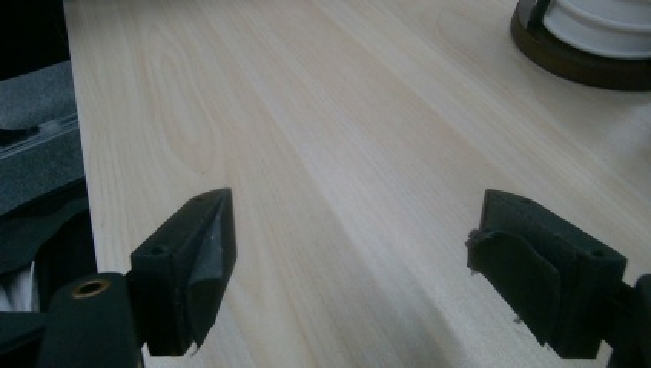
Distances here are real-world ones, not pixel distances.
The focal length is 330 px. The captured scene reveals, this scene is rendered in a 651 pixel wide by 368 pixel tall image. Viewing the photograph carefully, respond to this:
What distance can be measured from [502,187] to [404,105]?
0.07 metres

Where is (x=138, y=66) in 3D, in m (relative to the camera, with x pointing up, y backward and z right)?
(0.087, -0.245, -0.138)

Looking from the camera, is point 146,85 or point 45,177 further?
point 45,177

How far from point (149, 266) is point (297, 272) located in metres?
0.09

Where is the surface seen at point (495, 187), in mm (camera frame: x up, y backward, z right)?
(-2, -158, 81)

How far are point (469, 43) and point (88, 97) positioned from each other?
10.37 inches

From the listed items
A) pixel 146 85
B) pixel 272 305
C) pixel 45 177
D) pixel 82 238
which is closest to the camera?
pixel 272 305

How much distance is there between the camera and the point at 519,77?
7.85 inches

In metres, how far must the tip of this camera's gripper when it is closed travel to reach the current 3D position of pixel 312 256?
0.05

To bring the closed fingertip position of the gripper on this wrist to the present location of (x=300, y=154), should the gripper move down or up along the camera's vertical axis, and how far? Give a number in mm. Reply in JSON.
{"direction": "up", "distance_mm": 23}

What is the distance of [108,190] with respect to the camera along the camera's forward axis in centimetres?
18.1

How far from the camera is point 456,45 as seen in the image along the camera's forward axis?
0.732 ft

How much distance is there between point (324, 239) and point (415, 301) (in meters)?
0.05

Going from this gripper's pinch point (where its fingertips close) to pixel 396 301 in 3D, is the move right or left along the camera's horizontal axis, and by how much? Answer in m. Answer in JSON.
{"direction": "right", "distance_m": 0.020}

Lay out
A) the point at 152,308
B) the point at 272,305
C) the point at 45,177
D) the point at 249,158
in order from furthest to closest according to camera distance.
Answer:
the point at 45,177 → the point at 249,158 → the point at 272,305 → the point at 152,308

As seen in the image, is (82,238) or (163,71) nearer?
(163,71)

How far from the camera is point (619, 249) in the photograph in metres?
0.14

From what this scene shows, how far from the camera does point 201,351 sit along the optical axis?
12.9cm

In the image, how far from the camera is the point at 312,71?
0.22m

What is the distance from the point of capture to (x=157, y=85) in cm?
23.1

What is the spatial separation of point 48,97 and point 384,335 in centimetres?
157.3

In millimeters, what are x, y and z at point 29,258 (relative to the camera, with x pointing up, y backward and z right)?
(-58, -258, -229)

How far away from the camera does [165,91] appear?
8.87 inches

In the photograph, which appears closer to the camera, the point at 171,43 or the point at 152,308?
the point at 152,308

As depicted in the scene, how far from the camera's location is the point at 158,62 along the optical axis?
0.25m

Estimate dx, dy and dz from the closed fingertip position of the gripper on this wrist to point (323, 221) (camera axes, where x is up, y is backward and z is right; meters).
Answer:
(-0.011, -0.045, -0.010)

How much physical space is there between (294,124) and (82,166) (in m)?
1.11
